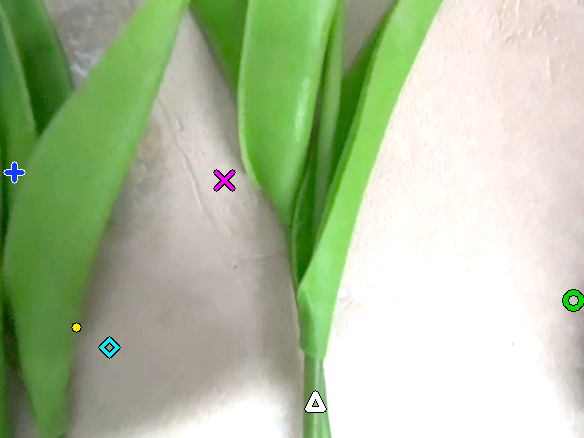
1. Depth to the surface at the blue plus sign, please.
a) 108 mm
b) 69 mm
a
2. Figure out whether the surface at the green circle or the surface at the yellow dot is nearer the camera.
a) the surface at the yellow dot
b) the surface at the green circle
a
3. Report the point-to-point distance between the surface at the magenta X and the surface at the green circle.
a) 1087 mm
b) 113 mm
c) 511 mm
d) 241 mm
b
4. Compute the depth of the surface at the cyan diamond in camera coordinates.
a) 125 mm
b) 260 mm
a
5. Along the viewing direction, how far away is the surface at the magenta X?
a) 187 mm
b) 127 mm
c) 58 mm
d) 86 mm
b
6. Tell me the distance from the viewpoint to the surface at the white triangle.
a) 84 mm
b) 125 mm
b
